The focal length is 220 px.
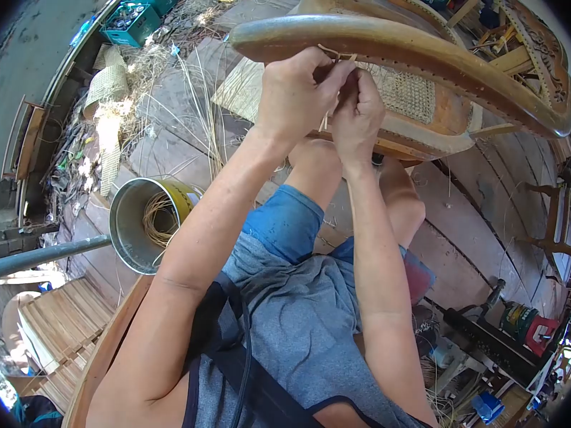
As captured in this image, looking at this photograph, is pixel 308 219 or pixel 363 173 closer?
pixel 363 173

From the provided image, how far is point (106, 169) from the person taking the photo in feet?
3.44

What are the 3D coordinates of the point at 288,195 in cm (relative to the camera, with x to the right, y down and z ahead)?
(0.5, -3.6, 41.7)

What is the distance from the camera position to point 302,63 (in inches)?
6.70

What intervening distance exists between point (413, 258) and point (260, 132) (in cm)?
93.9

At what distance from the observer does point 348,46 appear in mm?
174

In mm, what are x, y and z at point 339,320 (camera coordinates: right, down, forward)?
(103, 204, 377)

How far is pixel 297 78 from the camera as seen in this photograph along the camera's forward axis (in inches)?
6.90

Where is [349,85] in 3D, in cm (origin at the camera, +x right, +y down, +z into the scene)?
(7.8, -15.5, 22.5)

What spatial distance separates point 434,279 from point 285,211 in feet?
3.11

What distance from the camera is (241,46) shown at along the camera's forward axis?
0.597ft

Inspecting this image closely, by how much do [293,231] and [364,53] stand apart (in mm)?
321

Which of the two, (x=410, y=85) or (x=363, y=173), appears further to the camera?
(x=410, y=85)

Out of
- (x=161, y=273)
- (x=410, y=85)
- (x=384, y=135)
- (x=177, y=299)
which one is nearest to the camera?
(x=177, y=299)

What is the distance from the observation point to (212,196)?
237 mm

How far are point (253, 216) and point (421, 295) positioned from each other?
95.6 centimetres

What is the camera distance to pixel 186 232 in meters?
0.24

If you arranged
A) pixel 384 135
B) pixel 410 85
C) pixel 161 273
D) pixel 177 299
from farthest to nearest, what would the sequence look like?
pixel 410 85 > pixel 384 135 > pixel 161 273 > pixel 177 299

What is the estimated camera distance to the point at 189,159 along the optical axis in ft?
2.77

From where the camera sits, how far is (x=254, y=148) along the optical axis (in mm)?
225

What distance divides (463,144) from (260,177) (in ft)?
1.49

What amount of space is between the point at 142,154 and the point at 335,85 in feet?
3.23
